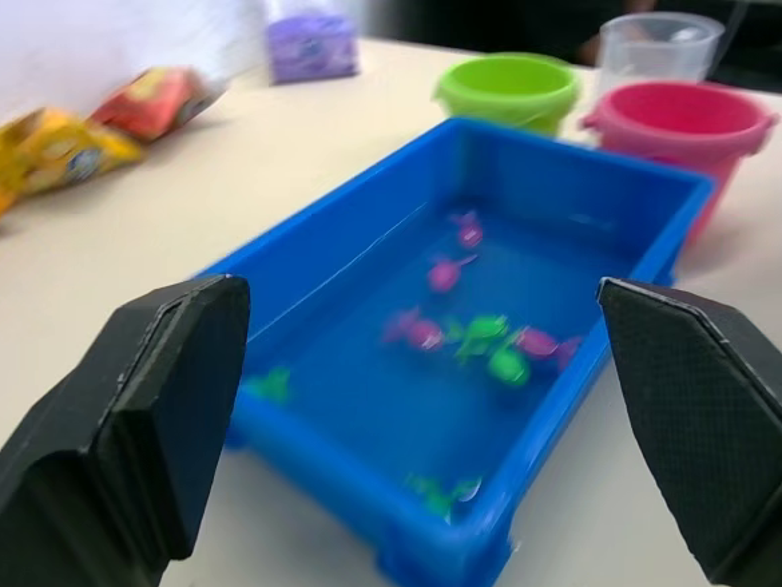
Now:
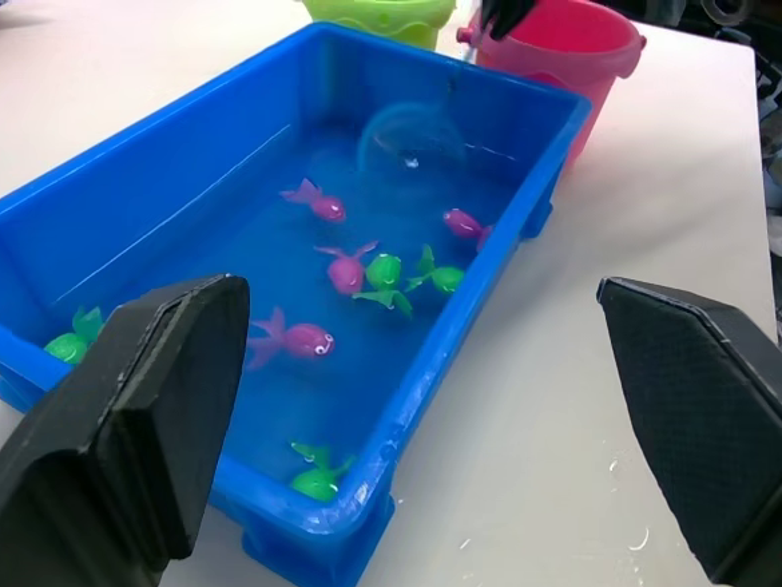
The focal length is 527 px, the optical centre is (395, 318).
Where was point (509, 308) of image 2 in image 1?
hidden
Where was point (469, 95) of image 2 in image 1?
[592, 177]
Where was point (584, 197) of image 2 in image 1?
[709, 270]
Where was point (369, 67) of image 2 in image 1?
[499, 155]
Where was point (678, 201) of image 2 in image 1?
out of view
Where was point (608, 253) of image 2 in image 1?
hidden
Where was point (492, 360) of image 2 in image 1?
[611, 421]
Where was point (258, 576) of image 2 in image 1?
out of view
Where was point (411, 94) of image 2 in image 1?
[536, 177]
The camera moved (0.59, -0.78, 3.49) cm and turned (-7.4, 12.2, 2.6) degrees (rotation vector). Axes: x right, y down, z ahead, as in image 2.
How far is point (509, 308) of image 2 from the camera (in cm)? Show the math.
Same point in image 1: hidden, so can't triangulate
Depth by eye ~ 30.3 cm
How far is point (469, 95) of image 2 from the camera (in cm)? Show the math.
Same point in image 1: (592, 177)
Lens distortion: small
Corrected for the turn = (592, 177) rotated by (7.4, -12.2, -2.6) degrees = (470, 104)
Shift in y = 104 - 95 = 9 px, too small to triangulate
Depth by eye ~ 34.0 cm
